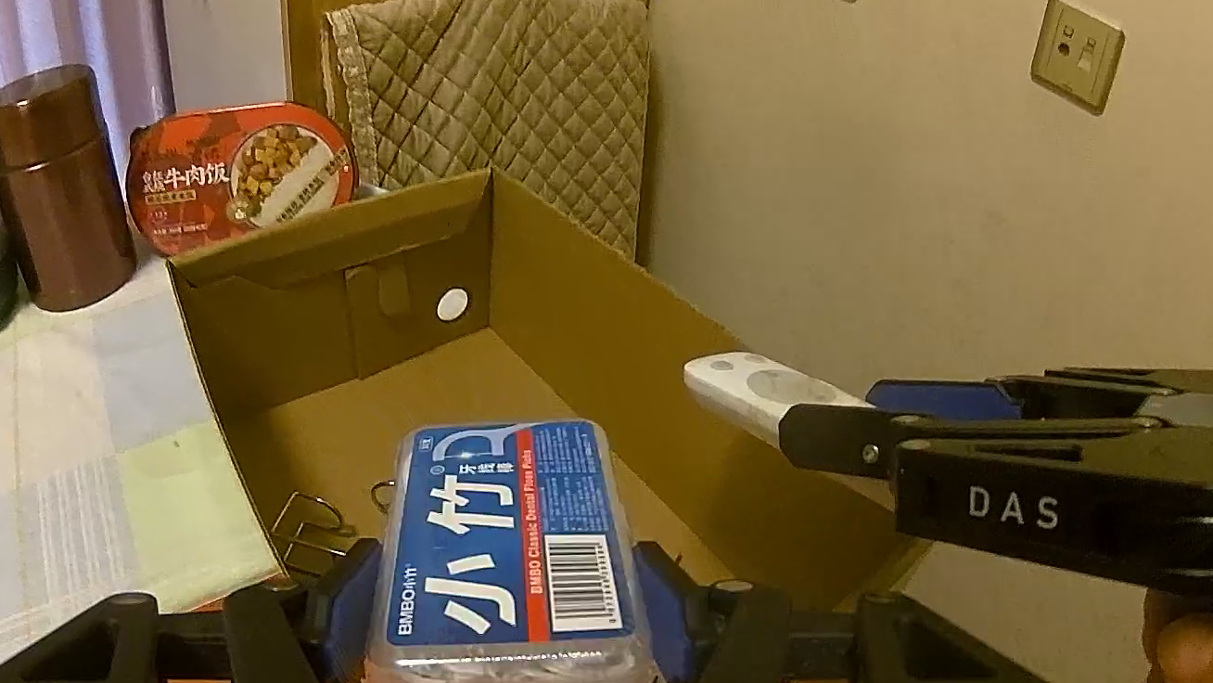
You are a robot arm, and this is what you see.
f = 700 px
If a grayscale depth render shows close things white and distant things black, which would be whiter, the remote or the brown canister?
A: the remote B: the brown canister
A
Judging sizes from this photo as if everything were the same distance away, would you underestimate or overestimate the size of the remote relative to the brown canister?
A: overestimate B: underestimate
A
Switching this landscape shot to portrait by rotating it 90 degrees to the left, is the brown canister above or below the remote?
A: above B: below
B
